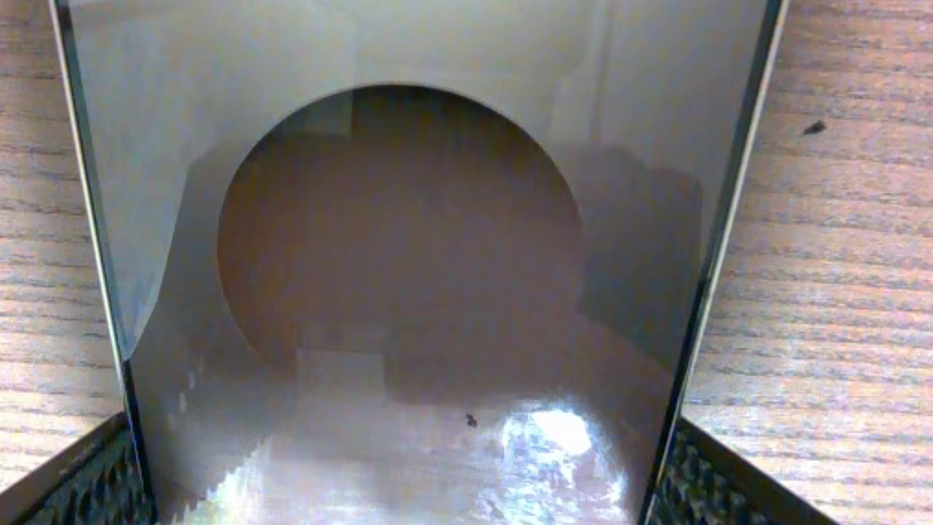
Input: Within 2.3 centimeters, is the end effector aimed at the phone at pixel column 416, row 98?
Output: No
